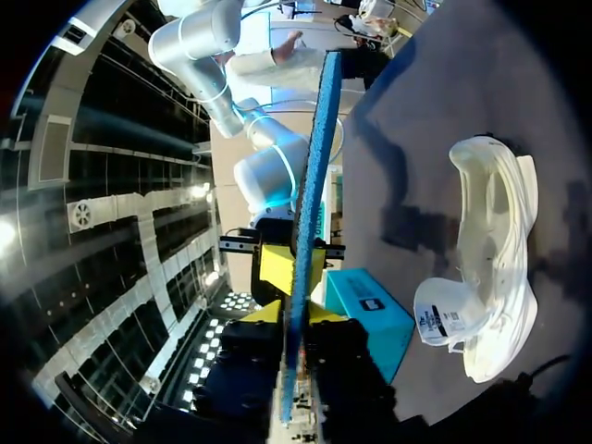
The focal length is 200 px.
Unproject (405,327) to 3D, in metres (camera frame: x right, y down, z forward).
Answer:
(0.241, 0.219, 0.332)

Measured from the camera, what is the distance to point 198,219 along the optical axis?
7156 millimetres

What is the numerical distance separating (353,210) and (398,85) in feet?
1.75

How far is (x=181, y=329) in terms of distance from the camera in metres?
5.51

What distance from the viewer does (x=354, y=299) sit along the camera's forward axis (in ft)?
1.53

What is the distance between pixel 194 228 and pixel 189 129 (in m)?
3.79

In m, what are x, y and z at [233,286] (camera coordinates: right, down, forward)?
(-0.878, 0.862, 2.646)

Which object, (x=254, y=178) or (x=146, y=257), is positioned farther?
(x=146, y=257)

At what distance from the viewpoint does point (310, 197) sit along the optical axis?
0.250ft

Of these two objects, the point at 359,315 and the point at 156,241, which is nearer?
the point at 359,315

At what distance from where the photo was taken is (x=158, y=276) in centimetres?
490.8

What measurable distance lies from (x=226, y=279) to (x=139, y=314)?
4.24m

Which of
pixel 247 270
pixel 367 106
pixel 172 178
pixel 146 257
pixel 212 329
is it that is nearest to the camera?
pixel 367 106

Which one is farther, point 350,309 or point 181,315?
point 181,315

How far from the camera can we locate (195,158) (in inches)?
260.37

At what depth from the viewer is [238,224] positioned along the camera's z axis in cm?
235.1

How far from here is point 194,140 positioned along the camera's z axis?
6.12m

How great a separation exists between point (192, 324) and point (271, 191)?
796.8cm

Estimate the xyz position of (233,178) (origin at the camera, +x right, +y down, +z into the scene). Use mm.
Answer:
(-693, -555, 2115)

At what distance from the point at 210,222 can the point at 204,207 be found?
65.7cm

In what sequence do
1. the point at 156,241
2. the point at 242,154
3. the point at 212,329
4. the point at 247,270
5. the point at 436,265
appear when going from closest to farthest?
1. the point at 436,265
2. the point at 242,154
3. the point at 247,270
4. the point at 156,241
5. the point at 212,329

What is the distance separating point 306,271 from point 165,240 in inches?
265.87

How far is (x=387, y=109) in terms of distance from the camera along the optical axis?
42.4 cm
